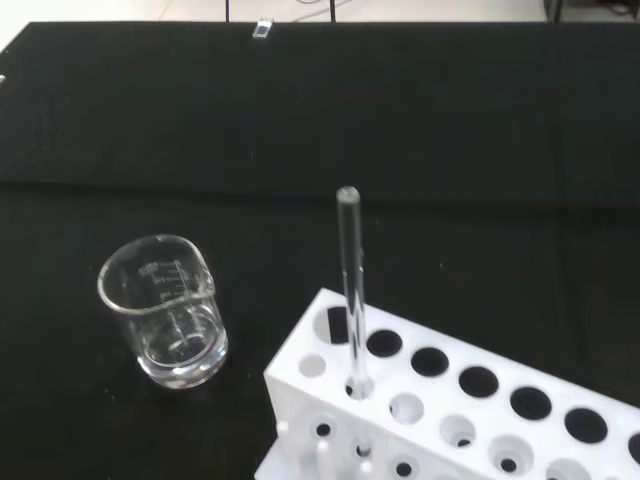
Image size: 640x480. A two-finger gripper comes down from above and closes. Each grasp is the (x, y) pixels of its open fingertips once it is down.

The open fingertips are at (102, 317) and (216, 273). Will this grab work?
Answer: Yes

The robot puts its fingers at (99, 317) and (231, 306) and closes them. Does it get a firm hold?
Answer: Yes

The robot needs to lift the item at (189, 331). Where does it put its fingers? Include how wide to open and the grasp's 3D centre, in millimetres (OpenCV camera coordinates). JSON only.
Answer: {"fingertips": [[97, 327], [223, 273]], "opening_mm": 90, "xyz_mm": [-110, 40, 419]}

